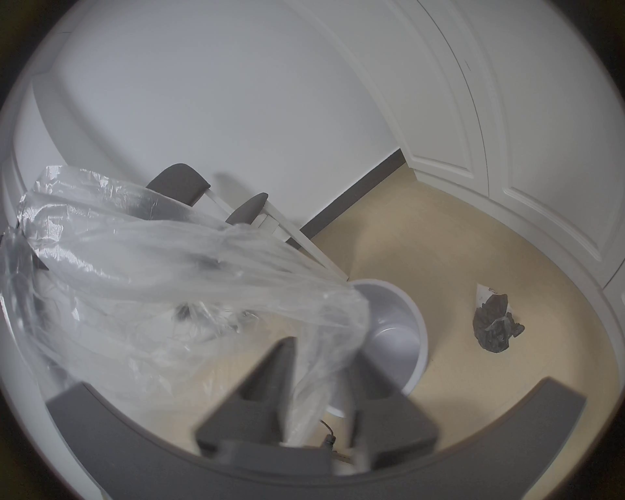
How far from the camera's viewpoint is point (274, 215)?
0.442 m

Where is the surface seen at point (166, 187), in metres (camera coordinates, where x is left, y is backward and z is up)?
(0.585, -0.517, 0.253)

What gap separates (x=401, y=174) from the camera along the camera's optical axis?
0.794 m

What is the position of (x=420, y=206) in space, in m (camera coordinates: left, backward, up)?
(-0.434, -0.599, 0.176)

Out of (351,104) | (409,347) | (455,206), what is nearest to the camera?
(409,347)

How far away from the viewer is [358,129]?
698 millimetres

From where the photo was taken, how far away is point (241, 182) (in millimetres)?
757

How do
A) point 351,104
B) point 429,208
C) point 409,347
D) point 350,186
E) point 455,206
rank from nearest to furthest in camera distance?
point 409,347, point 455,206, point 429,208, point 351,104, point 350,186

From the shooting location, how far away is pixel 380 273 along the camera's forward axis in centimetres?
55.8

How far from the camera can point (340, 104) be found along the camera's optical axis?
62.3cm

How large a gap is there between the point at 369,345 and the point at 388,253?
32.3cm

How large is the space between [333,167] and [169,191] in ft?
2.467

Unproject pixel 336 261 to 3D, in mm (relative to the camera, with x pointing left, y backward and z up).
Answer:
(-105, -742, -51)

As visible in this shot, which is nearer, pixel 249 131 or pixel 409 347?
pixel 409 347

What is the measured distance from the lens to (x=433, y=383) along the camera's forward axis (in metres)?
0.267

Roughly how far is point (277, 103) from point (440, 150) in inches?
26.40

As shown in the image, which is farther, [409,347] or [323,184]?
[323,184]

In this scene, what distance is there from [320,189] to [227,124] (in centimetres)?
55.2

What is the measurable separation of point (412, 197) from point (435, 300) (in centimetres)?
46.9

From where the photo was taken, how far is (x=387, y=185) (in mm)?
826

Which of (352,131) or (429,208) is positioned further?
(352,131)

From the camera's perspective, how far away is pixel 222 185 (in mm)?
747

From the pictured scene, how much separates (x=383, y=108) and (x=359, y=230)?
51.7 centimetres
